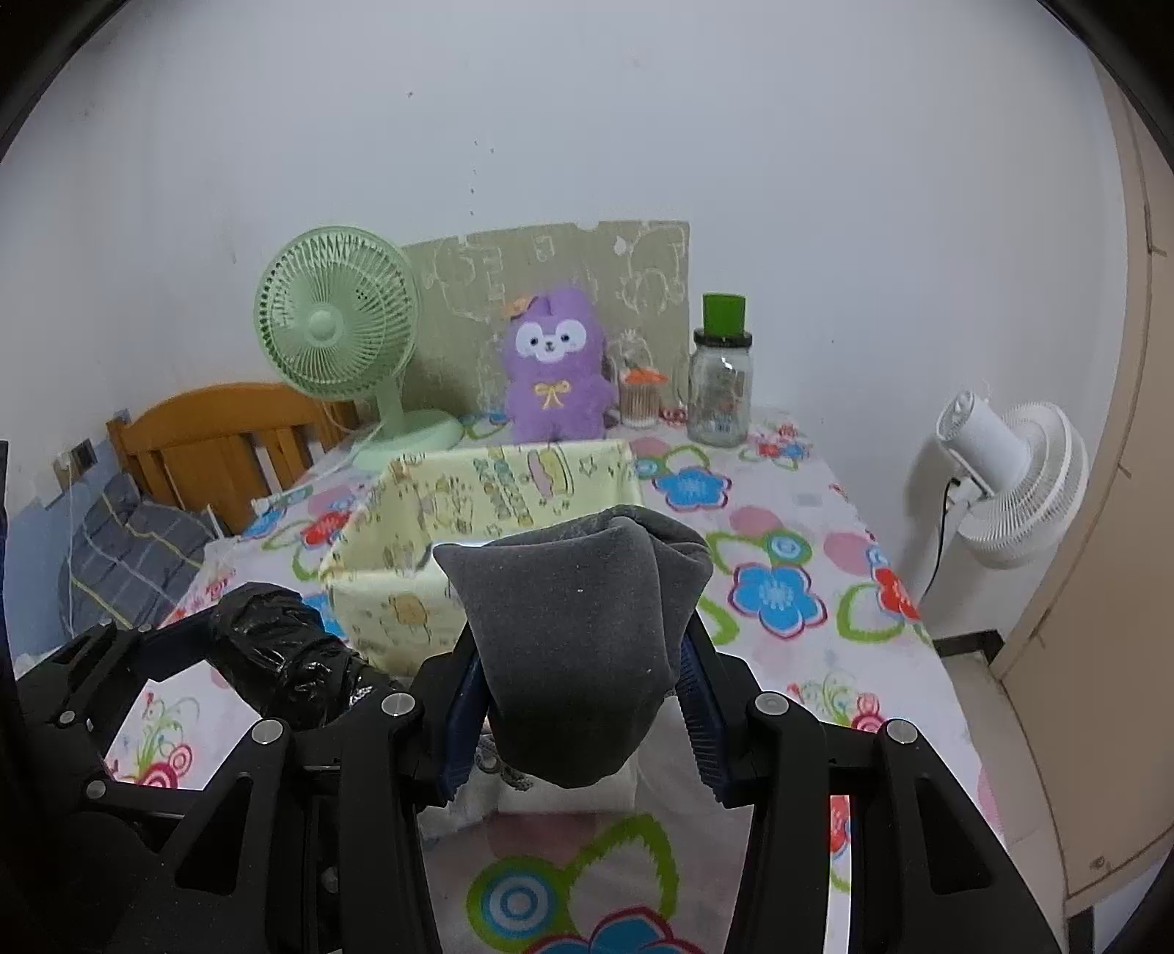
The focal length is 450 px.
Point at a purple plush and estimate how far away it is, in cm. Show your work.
Position in the image: (560, 392)
Endpoints: (505, 368), (601, 361)
Span in pixels = sqrt((601 - 505)**2 + (368 - 361)**2) = 96 px
Physical span ~ 12.6 cm
Distance from the camera = focal length * physical span / span in pixels = 450 * 12.6 / 96 = 59.1 cm
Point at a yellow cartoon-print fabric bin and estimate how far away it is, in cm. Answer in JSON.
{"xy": [397, 607], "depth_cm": 23.4}
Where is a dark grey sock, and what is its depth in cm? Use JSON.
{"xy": [577, 610], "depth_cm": 9.3}
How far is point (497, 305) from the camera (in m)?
0.613
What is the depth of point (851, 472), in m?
0.692
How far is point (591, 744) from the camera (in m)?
0.107
